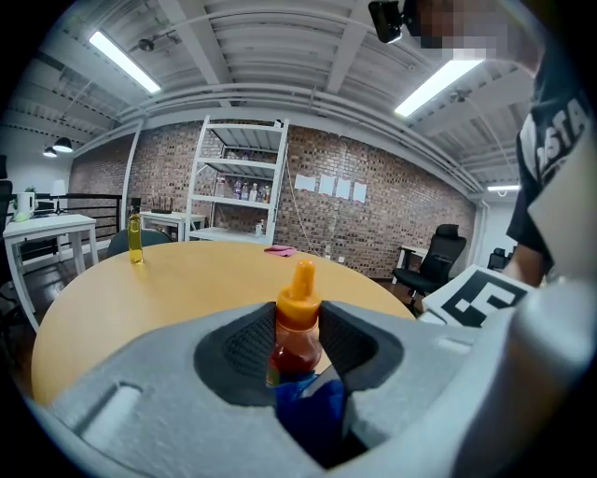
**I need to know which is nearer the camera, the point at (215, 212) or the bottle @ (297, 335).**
The bottle @ (297, 335).

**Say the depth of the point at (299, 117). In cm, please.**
184.3 cm.

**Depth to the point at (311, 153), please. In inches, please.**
76.4 in.

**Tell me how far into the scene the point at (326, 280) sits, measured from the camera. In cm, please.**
49.8 cm.

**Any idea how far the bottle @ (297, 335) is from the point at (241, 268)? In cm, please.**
44.4 cm.

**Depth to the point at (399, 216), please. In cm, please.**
224.8 cm.

